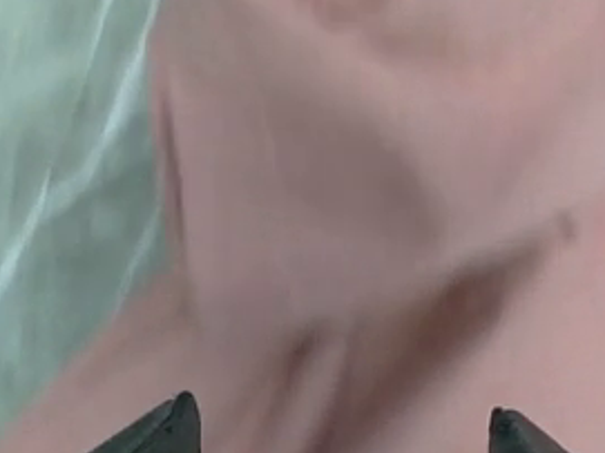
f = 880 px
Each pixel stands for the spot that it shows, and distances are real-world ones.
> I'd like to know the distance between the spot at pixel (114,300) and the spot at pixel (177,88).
0.06 meters
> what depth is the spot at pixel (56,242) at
0.24 meters
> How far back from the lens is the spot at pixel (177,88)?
0.24 meters
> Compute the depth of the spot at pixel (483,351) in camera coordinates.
0.28 meters
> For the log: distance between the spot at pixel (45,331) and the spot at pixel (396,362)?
0.11 meters
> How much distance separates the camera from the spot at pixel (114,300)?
0.25 meters
